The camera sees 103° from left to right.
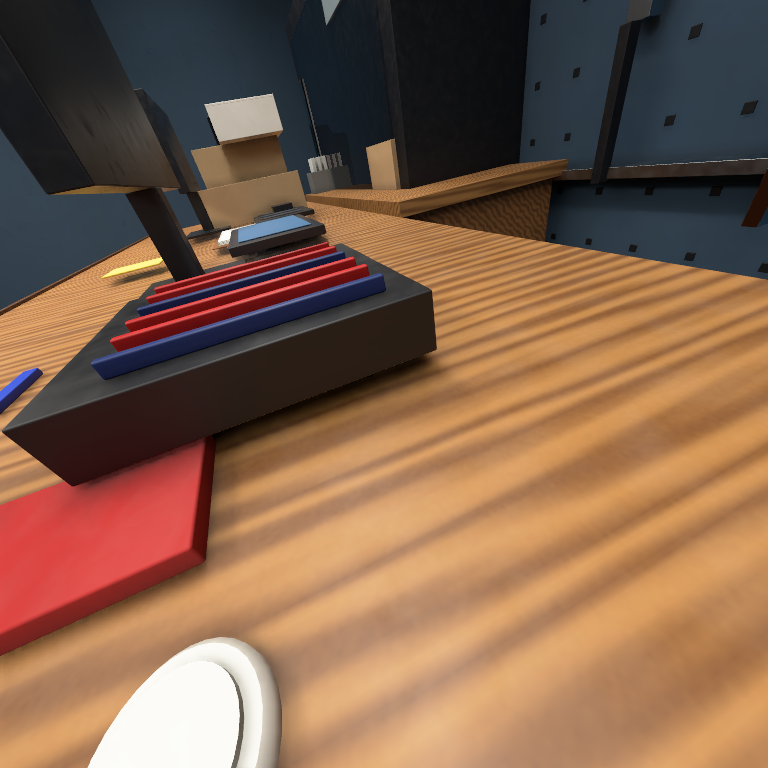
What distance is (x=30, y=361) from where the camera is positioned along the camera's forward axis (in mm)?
523

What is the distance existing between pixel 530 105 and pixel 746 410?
6.736ft

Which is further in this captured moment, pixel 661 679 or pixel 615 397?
pixel 615 397

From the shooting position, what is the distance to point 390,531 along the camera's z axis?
0.578ft

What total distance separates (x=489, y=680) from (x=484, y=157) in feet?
6.905

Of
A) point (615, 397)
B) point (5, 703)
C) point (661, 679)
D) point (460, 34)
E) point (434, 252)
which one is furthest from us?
point (460, 34)

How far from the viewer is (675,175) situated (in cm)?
108.0

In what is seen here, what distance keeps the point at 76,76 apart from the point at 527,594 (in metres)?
0.693

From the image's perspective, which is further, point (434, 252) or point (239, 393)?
point (434, 252)

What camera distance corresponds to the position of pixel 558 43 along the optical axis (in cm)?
134.9

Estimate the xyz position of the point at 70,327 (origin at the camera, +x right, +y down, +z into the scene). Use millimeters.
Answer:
(-671, -121, 655)

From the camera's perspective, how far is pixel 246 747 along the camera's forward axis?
0.360ft

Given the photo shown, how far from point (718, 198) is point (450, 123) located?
1148mm

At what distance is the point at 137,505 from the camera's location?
0.201 m

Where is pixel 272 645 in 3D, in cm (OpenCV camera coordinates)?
(-5.2, 12.2, 14.3)

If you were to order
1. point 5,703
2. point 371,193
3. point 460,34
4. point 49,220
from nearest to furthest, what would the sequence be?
point 5,703 < point 460,34 < point 371,193 < point 49,220

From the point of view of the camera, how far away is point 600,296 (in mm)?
355

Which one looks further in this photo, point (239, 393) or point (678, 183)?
point (678, 183)

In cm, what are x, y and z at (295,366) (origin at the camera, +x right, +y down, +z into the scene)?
(-6.9, -1.4, 23.7)

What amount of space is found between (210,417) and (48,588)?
4.68 inches

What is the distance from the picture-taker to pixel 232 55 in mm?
3133

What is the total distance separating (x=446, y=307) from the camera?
15.94 inches

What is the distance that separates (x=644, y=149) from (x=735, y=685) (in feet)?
5.758
